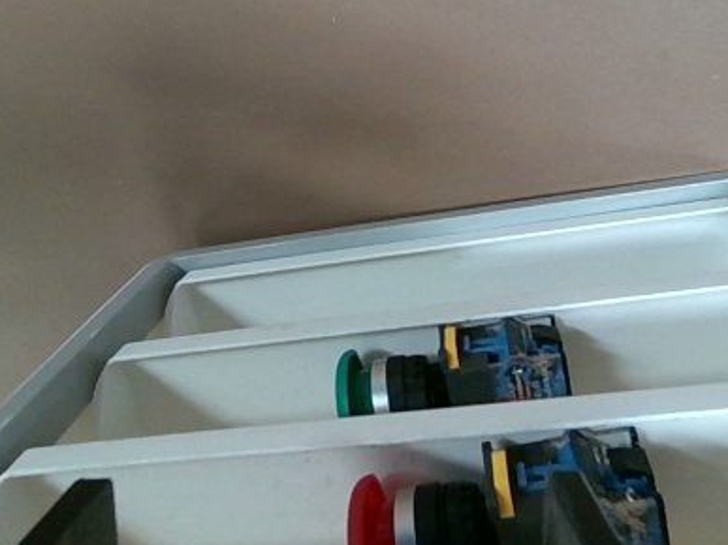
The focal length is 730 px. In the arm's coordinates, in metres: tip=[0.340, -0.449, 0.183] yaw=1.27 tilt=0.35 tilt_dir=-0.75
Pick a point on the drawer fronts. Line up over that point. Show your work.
Drawer fronts: at (337, 498)
Going straight down, the gripper lands at: (422, 192)
Gap right in the image ≈ -0.005 m
Gap up in the image ≈ -0.027 m
Image right, in the arm's axes = (cos(yaw), sin(yaw)) = (cos(1.27), sin(1.27)) = (0.296, 0.955)
Image up, in the arm's axes = (-sin(yaw), cos(yaw)) = (-0.955, 0.296)
Move = gap right × image right + gap up × image up = -0.005 × (0.296, 0.955) + (-0.027) × (-0.955, 0.296) = (0.024, -0.013) m
Target = tip + move = (0.340, -0.449) + (0.024, -0.013) = (0.364, -0.462) m
Length of the move = √(0.024² + (-0.013)²) = 0.027 m
Lined up to begin with (within 0.02 m)? 0.027 ≥ 0.02, so no
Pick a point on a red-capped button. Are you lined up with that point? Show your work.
Red-capped button: at (422, 542)
Going straight down, the gripper lands at: (422, 192)
Gap right in the image ≈ 0.020 m
Gap up in the image ≈ -0.019 m
Image right, in the arm's axes = (cos(yaw), sin(yaw)) = (cos(1.27), sin(1.27)) = (0.296, 0.955)
Image up, in the arm's axes = (-sin(yaw), cos(yaw)) = (-0.955, 0.296)
Move = gap right × image right + gap up × image up = 0.020 × (0.296, 0.955) + (-0.019) × (-0.955, 0.296) = (0.024, 0.013) m
Target = tip + move = (0.340, -0.449) + (0.024, 0.013) = (0.364, -0.436) m
Length of the move = √(0.024² + 0.013²) = 0.027 m
Lined up (within 0.02 m)? 0.027 ≥ 0.02, so no
